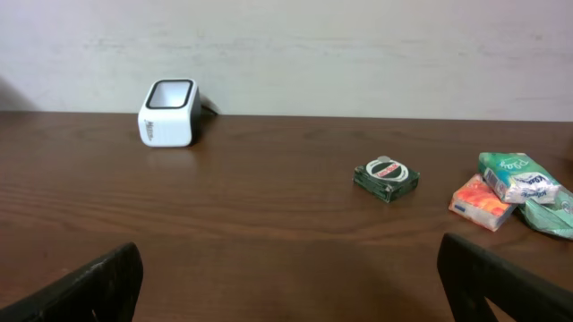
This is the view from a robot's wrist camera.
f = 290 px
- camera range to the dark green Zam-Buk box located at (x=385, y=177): 38.4 cm
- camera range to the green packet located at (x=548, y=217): 31.6 cm
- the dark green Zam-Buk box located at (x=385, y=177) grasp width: 7.3 cm
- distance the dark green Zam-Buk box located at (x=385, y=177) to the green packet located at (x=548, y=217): 17.5 cm
